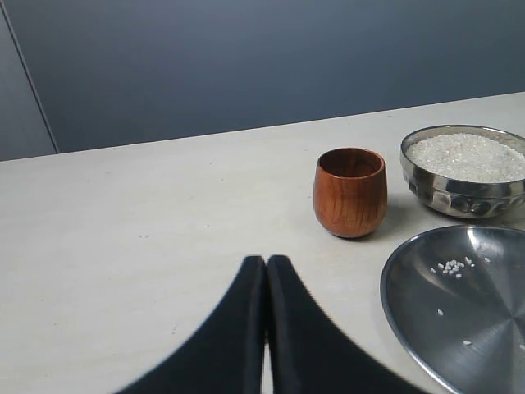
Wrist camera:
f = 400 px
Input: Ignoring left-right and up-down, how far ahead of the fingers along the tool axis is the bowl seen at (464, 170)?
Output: approx. 0.283 m
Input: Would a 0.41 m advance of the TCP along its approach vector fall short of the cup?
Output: no
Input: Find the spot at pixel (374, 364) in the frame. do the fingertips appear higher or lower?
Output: higher
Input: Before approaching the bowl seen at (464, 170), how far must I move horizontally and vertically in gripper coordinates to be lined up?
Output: 0.201 m to the right, 0.063 m down
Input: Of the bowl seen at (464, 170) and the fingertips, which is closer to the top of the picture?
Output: the bowl seen at (464, 170)
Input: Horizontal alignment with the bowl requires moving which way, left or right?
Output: right
